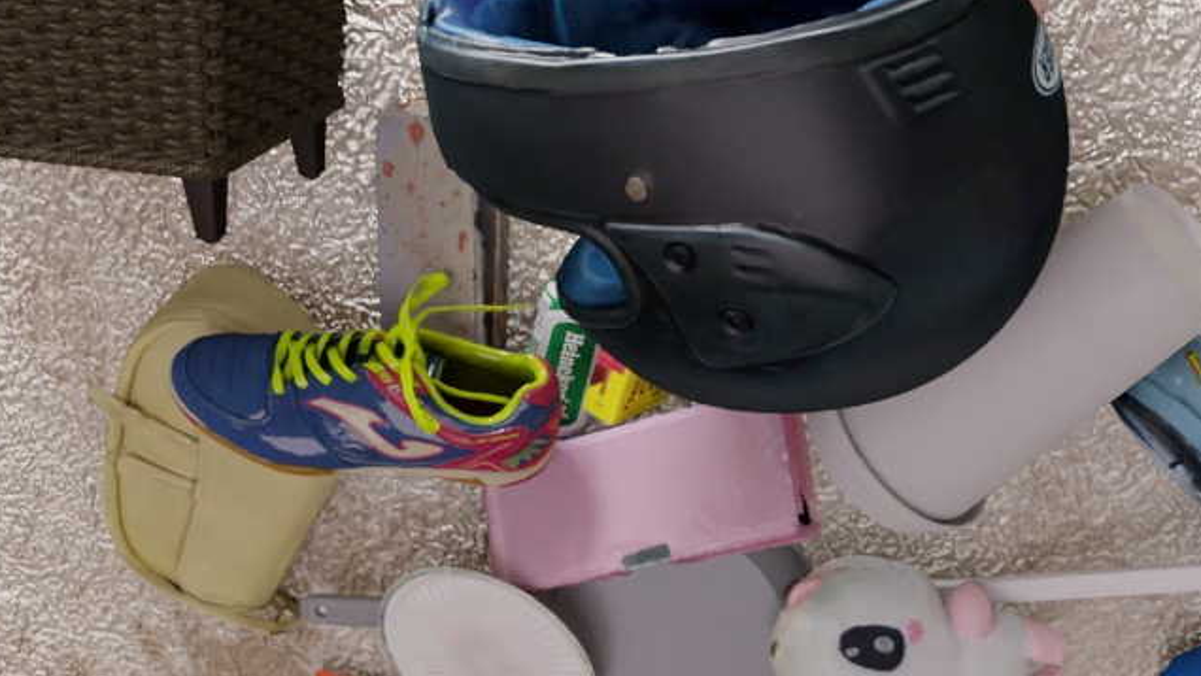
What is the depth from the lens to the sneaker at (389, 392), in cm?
104.2
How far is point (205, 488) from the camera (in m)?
1.124
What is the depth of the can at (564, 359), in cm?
109.0
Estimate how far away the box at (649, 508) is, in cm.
105.0
